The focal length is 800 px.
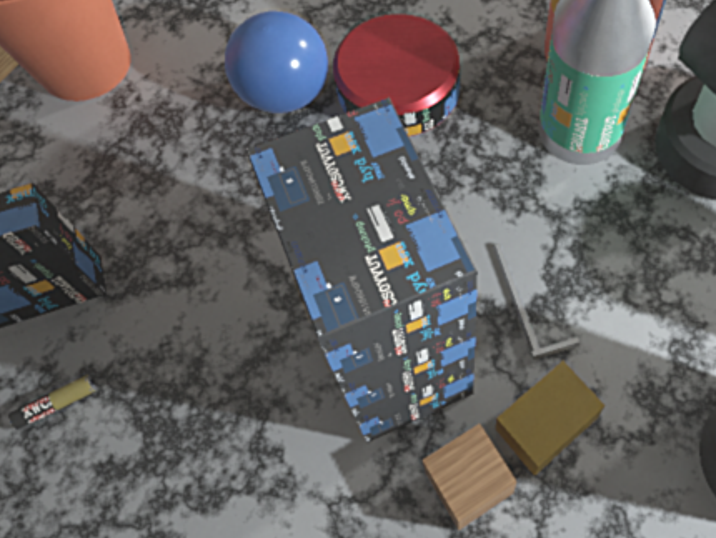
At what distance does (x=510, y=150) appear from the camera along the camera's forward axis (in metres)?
0.52

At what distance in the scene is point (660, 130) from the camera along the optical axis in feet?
1.61

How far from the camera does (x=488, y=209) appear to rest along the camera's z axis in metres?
0.51

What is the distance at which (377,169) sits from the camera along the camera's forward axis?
1.069 feet

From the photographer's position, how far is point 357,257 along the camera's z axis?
0.31 meters

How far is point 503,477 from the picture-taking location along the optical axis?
40.4 centimetres

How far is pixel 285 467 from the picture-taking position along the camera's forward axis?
0.46 meters

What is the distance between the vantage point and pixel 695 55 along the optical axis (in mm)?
420

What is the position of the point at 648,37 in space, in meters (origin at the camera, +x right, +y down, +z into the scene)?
(0.158, -0.126, 0.410)

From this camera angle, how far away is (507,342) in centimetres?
46.8
